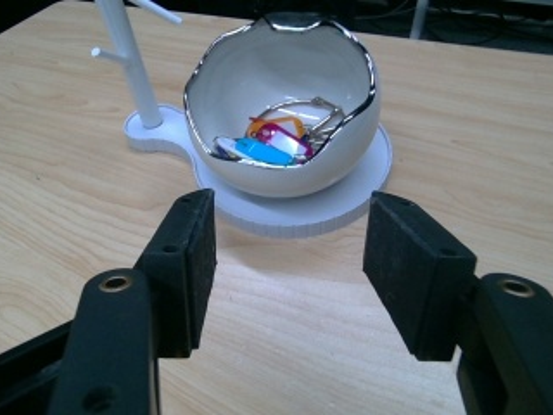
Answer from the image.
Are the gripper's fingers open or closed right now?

Open

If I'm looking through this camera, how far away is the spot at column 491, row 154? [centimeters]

32.2 centimetres

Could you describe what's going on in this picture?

A shiny white bowl with a wavy, silver-edged rim sits on a pale round base on a light wood-grain table, holding some colourful key tags and metal rings. A white post with short pegs rises from the same base. Two black gripper fingers reach in from the bottom of the view.

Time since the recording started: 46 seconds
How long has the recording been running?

46 seconds

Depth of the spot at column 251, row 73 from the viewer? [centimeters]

31.3 centimetres

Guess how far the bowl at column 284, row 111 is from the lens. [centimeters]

32.3 centimetres

